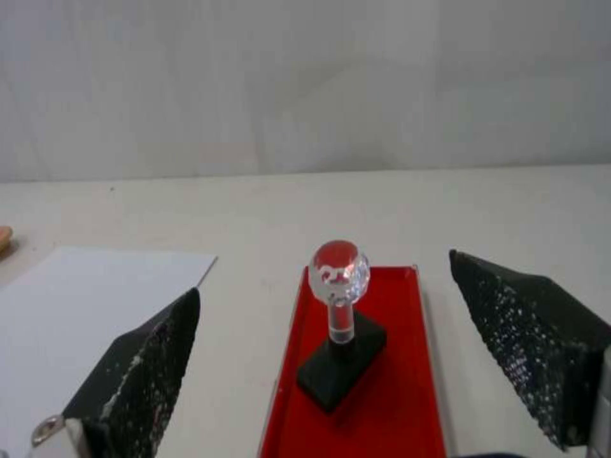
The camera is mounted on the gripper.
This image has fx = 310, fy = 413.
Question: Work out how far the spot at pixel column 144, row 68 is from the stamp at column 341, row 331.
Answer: 420 millimetres

